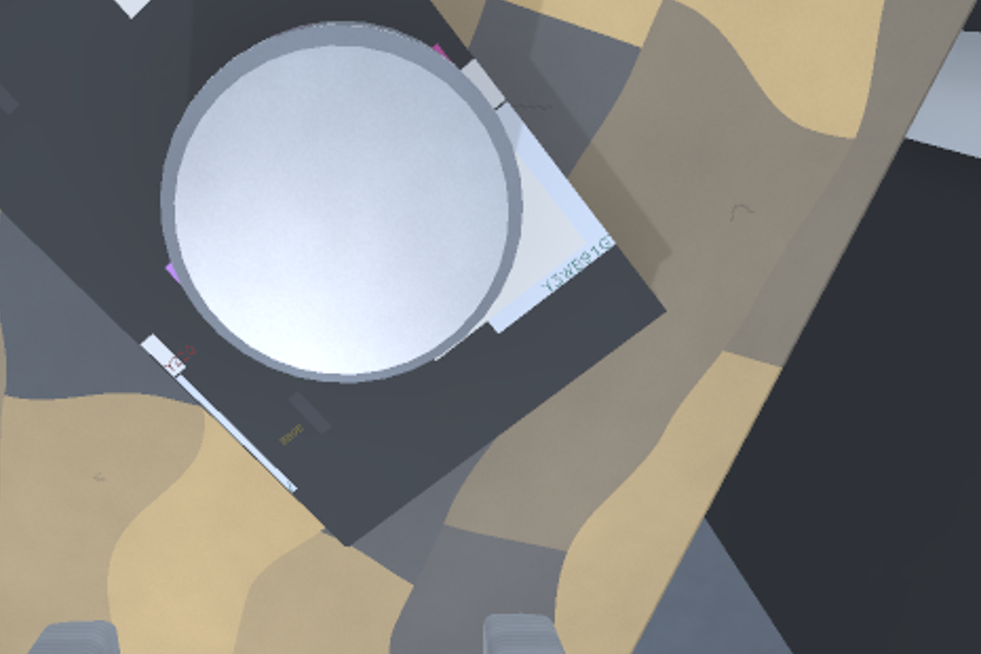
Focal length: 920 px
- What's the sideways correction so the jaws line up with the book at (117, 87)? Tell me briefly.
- 6.0 cm to the left or so.
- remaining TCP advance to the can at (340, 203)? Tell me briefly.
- Approximately 13.3 cm.
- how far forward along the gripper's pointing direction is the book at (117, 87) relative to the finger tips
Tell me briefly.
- 16.7 cm forward.
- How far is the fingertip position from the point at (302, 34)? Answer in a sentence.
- It measures 14.6 cm.
